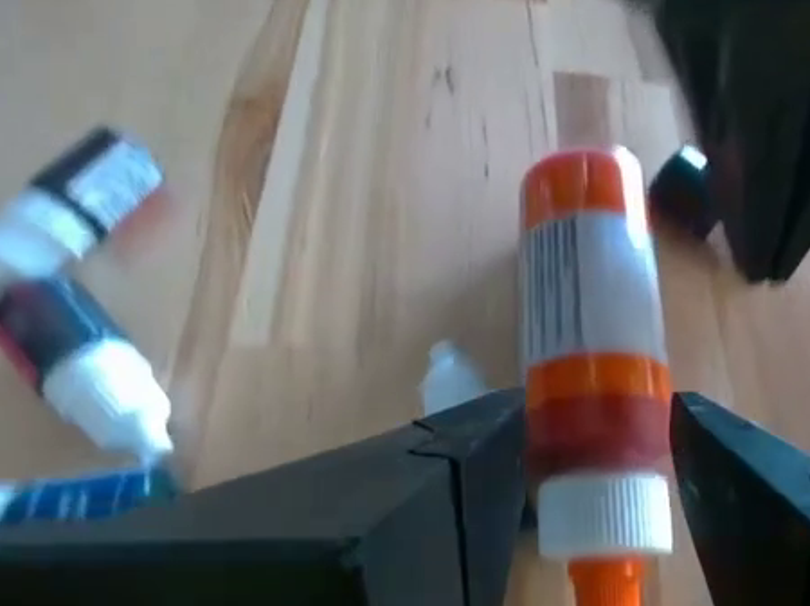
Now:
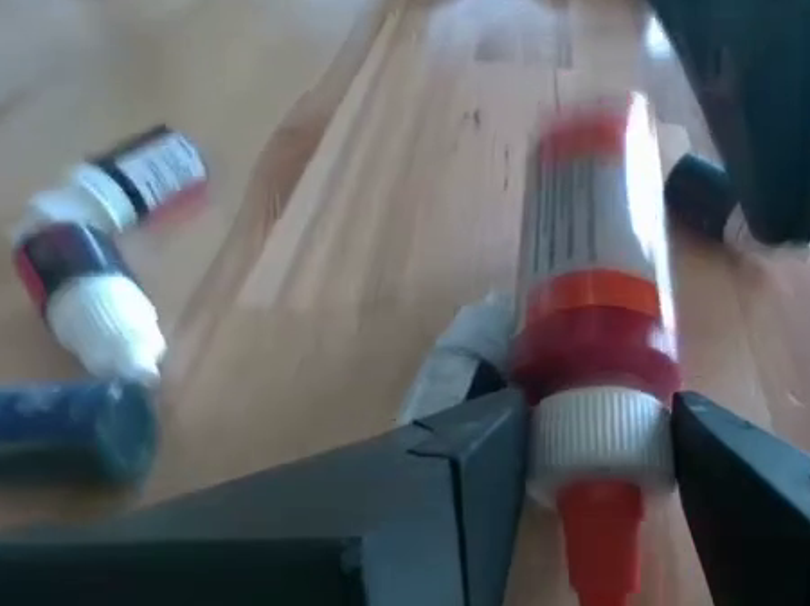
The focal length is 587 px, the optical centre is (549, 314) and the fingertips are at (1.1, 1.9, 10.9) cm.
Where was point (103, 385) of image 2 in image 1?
[132, 484]
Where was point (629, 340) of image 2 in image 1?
[623, 427]
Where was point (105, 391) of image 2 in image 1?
[138, 491]
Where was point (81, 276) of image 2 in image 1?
[73, 351]
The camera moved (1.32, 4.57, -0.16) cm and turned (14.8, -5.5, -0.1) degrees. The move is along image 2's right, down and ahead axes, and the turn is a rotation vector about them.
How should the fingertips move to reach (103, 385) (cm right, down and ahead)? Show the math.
Same point in image 1: (132, 484)
Lens distortion: small
With the camera's turn undone = (132, 484) rotated by (-14.8, 5.5, 0.1) degrees = (170, 647)
Shift in y = 647 - 385 = 262 px
Pixels from centre = 647 - 314 = 333 px
Depth = (focal length · move down - pixels from centre · move ahead) / shift = (587 · 4.57 - 333 · (-0.16)) / 262 = (2682.59 - (-53.28)) / 262 = 2735.87 / 262 = 10.4 cm
Right of the camera = (x - centre x) · depth / focal length = (103 - 549) · 10.4 / 587 = -7.9 cm
Down from the camera = (y - centre y) · depth / focal length = (385 - 314) · 10.4 / 587 = 1.3 cm
From the fingertips = (right, down, depth) - fingertips = (-7.9, 1.3, 10.4) - (1.1, 1.9, 10.9) = (-9.0, -0.6, -0.5) cm
Between the fingers? no
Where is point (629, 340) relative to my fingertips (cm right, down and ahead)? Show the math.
Same point in image 1: (623, 427)
Lens distortion: small
With the camera's turn undone = (623, 427) rotated by (-14.8, 5.5, 0.1) degrees = (691, 601)
Shift in y = 601 - 340 = 261 px
Pixels from centre = 601 - 314 = 287 px
Depth = (focal length · move down - pixels from centre · move ahead) / shift = (587 · 4.57 - 287 · (-0.16)) / 261 = (2682.59 - (-45.92)) / 261 = 2728.51 / 261 = 10.5 cm
Right of the camera = (x - centre x) · depth / focal length = (629 - 549) · 10.5 / 587 = 1.4 cm
Down from the camera = (y - centre y) · depth / focal length = (340 - 314) · 10.5 / 587 = 0.5 cm
From the fingertips = (right, down, depth) - fingertips = (1.4, 0.5, 10.5) - (1.1, 1.9, 10.9) = (0.3, -1.4, -0.4) cm
Between the fingers? maybe
